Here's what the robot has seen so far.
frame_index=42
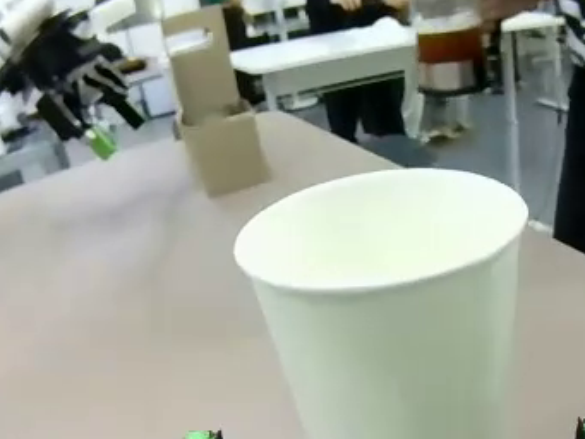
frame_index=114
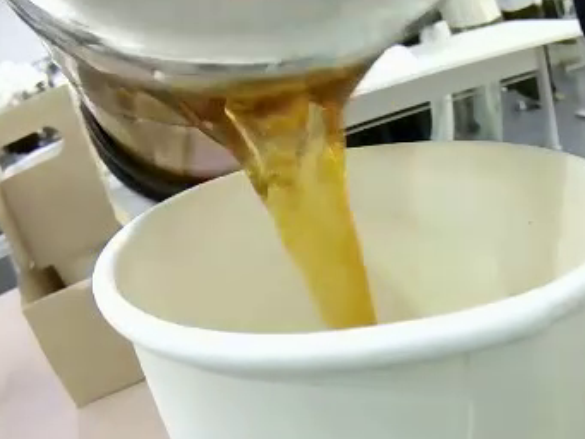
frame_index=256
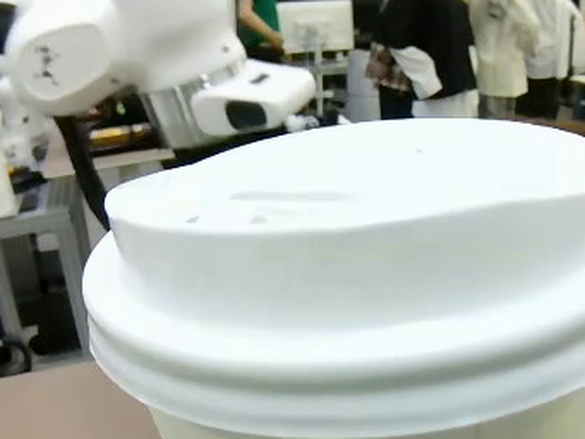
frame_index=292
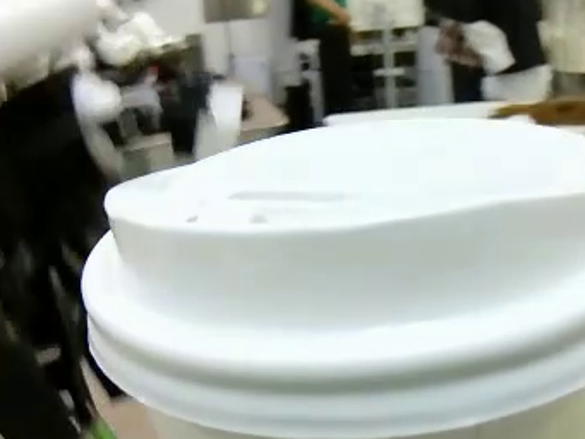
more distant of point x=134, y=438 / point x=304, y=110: point x=304, y=110
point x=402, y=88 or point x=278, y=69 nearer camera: point x=402, y=88
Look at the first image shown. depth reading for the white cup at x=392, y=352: 16 centimetres
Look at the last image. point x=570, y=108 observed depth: 182 centimetres
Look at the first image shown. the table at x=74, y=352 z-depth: 48 centimetres
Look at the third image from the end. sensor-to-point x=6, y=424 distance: 46 centimetres
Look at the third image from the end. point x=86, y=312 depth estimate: 43 centimetres
